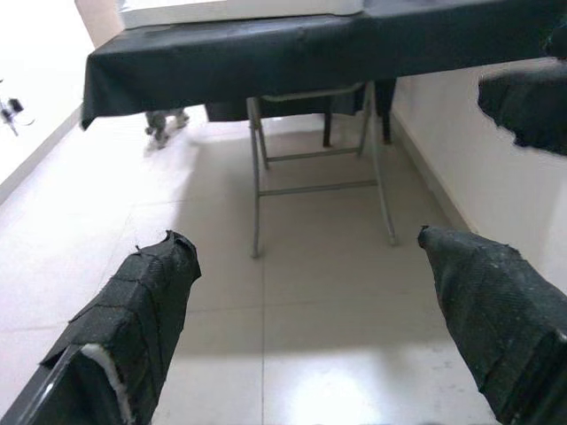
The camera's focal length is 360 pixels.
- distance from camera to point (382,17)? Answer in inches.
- The depth is 21.2 inches.
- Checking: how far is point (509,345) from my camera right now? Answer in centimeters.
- About 6.8 centimeters.
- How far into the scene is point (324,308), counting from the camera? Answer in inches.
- Approximately 37.0 inches.
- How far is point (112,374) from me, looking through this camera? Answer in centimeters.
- 6.2 centimeters from the camera.
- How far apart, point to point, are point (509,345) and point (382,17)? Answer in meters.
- Close to 0.580 meters.
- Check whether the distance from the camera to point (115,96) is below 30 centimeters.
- No
